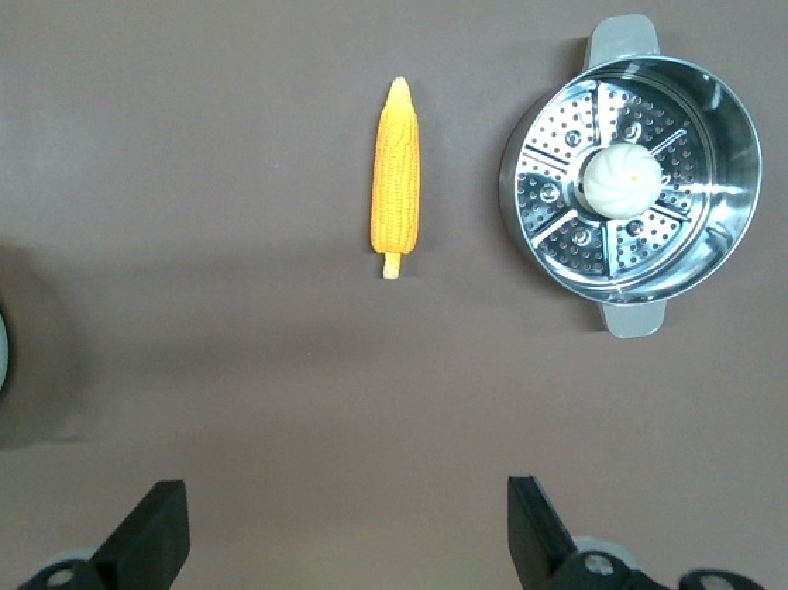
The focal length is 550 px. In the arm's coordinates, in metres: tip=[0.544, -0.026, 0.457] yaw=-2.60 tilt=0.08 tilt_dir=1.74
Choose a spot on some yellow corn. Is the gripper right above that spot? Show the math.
Yellow corn: pixel (396, 169)
Spot straight below the gripper: (382, 267)
Gap right in the image ~ 0.016 m
Gap up in the image ~ 0.102 m
Image right, in the arm's axes = (cos(yaw), sin(yaw)) = (cos(-2.60), sin(-2.60)) = (-0.857, -0.516)
Image up, in the arm's axes = (-sin(yaw), cos(yaw)) = (0.516, -0.857)
Move = gap right * image right + gap up * image up = 0.016 * (-0.857, -0.516) + 0.102 * (0.516, -0.857) = (0.039, -0.096) m
New position = tip + move = (0.544, -0.026) + (0.039, -0.096) = (0.583, -0.122) m
Distance to move = sqrt(0.039**2 + (-0.096)**2) = 0.104 m
Lined up (within 0.02 m)? 0.104 >= 0.02, so no
